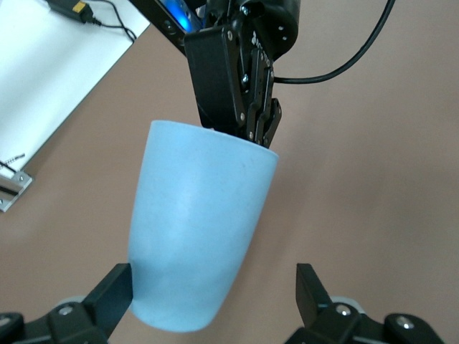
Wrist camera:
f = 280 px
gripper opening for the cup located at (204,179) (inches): 3
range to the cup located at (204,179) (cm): 14
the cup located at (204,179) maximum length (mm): 116
